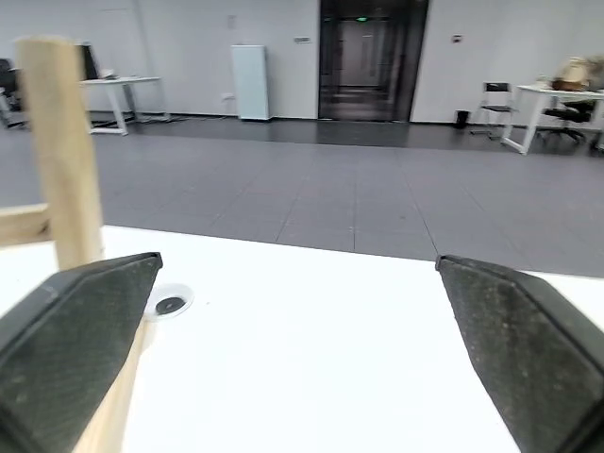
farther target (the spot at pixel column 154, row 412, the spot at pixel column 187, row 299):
the spot at pixel column 187, row 299
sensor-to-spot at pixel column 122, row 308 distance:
7.7 cm
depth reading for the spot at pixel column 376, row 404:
21.7 cm
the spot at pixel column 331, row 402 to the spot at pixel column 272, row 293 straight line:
13.4 cm
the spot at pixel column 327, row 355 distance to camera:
25.4 cm
